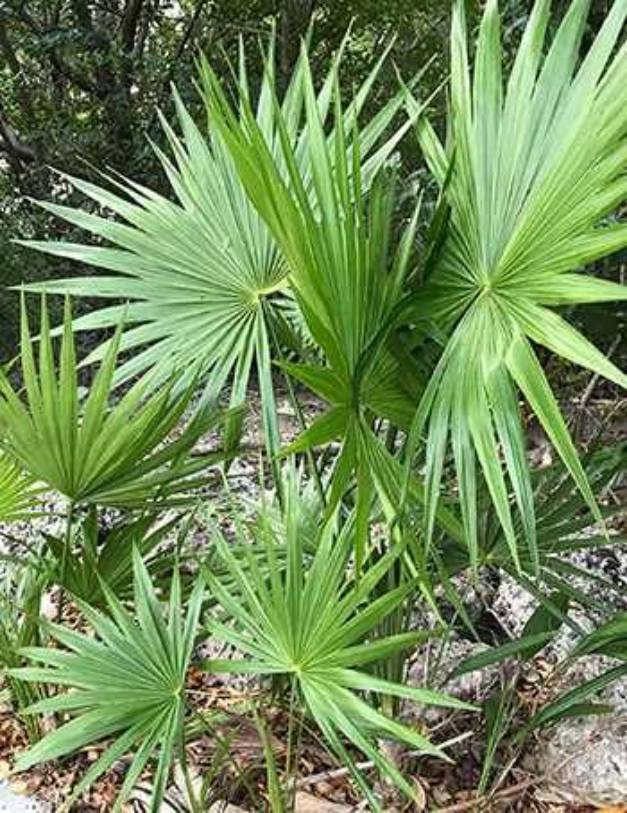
i need the depth for the young palm shoot located at (319, 636)
[feet] About 6.2 ft from the camera.
i need the depth for the green palm leaf located at (197, 253)
[feet] About 7.3 ft from the camera.
